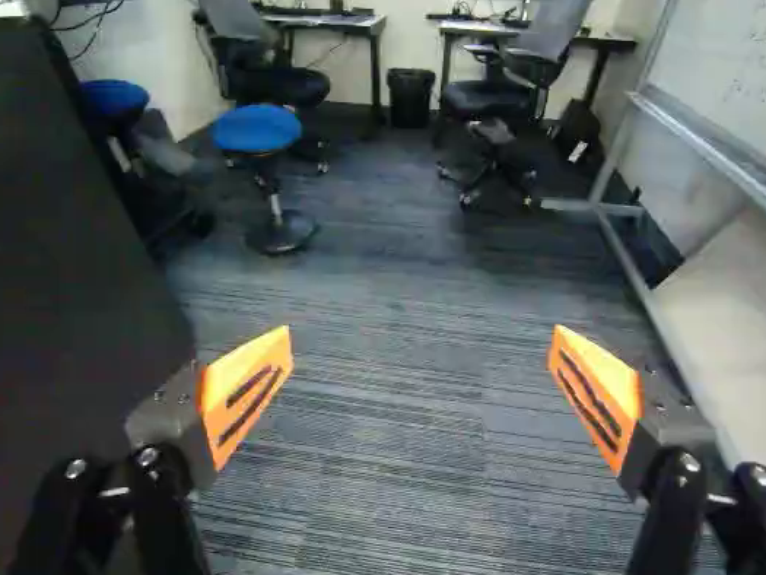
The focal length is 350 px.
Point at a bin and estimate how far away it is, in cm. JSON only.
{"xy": [410, 97], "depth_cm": 277.8}
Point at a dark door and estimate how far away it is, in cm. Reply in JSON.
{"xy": [43, 286], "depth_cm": 56.4}
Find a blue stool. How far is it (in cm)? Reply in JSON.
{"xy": [256, 127], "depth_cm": 131.3}
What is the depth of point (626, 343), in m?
1.298
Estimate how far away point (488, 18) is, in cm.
252.5
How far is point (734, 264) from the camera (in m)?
1.114
